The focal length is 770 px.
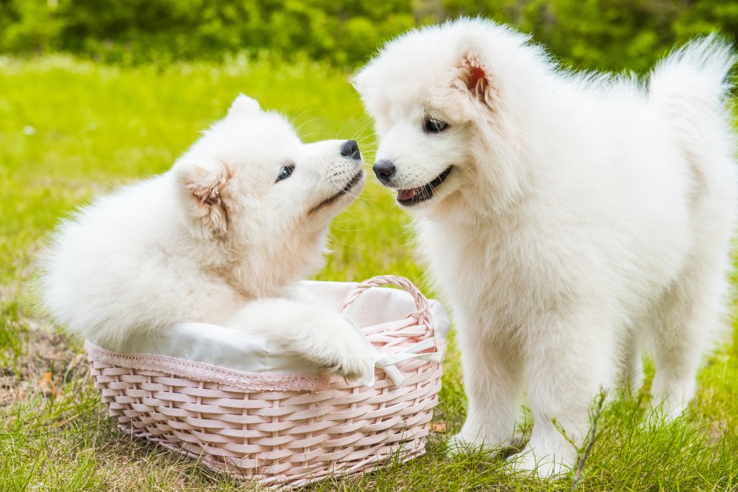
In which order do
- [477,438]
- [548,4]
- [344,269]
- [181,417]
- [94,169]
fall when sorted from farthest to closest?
[548,4]
[94,169]
[344,269]
[477,438]
[181,417]

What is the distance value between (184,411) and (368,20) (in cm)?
1864

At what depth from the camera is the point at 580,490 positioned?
7.80ft

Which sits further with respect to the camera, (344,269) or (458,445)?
(344,269)

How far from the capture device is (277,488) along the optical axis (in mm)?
2308

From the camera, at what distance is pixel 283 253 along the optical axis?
2603mm

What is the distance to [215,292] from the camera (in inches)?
97.7

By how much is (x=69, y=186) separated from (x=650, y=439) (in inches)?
213

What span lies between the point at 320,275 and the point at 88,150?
4641mm

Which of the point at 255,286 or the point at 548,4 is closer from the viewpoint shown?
the point at 255,286

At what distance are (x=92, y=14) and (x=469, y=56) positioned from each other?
23.6 metres

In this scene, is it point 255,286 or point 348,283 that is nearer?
point 255,286

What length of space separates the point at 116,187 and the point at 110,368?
4.42 feet

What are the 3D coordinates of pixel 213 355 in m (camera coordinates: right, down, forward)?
(-0.45, 0.32, 2.24)

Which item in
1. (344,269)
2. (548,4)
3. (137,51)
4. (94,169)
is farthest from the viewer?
(137,51)

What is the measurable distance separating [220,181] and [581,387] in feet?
4.53

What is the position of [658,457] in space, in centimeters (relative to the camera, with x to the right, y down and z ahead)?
(94, 69, 249)

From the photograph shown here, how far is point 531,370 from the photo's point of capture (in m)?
2.69

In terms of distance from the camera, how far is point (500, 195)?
252cm

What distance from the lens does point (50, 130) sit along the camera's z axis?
30.0 feet

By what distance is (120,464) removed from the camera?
249cm

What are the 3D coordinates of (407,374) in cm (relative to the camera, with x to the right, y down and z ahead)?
(12, 41, 244)

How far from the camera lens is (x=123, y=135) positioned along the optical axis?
28.6 ft
